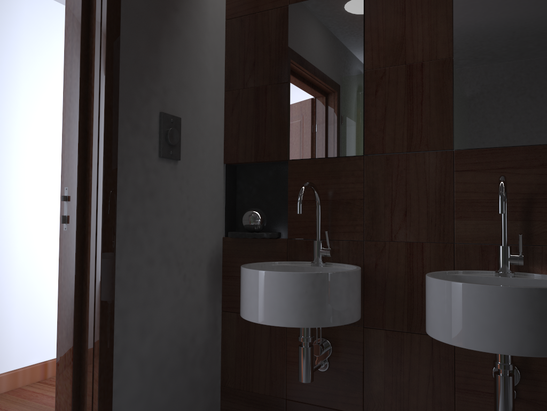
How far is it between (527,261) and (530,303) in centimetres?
41

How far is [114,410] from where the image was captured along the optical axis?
4.95 ft

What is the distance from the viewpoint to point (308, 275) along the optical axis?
144 cm

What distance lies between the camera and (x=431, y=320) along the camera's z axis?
4.37 feet

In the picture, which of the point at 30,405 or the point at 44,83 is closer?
the point at 30,405

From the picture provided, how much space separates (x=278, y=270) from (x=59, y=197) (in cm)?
200

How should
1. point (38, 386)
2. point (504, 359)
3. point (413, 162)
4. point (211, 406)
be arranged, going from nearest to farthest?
point (504, 359), point (413, 162), point (211, 406), point (38, 386)

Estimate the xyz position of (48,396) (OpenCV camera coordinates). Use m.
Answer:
(-1.30, 1.10, 2.73)

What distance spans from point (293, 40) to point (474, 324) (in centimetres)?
128

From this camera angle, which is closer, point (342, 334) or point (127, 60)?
point (127, 60)

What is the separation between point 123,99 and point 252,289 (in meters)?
0.75

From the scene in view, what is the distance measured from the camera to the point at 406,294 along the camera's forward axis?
66.0 inches

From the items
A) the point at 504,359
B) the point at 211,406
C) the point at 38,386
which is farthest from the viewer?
the point at 38,386

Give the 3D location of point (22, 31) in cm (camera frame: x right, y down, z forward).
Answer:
(-156, -108, 294)

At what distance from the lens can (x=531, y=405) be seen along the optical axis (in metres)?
1.48

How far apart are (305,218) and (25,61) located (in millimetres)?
2206

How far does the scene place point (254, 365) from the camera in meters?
1.96

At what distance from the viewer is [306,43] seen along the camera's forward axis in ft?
6.20

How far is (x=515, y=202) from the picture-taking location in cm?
153

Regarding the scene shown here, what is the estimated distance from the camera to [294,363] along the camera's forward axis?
187 cm

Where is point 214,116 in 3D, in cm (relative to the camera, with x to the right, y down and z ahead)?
(-25, -37, 201)

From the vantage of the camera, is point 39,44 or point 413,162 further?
point 39,44

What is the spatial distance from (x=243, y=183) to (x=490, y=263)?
1.08 m
